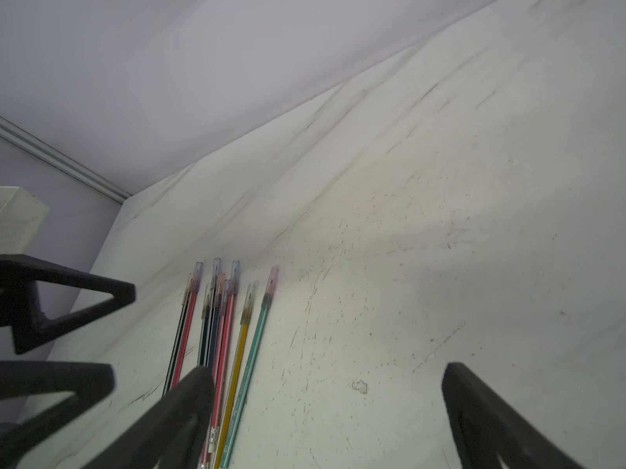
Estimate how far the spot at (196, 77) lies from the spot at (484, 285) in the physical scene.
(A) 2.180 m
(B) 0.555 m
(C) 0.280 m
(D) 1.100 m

(B) 0.555 m

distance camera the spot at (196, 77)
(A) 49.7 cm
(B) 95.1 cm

(A) 49.7 cm

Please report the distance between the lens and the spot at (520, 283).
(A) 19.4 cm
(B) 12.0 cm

(A) 19.4 cm

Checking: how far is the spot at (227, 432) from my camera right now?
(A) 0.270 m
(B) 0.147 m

(A) 0.270 m

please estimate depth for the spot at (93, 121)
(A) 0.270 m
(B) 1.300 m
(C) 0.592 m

(C) 0.592 m

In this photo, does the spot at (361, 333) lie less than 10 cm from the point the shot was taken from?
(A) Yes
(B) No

(B) No

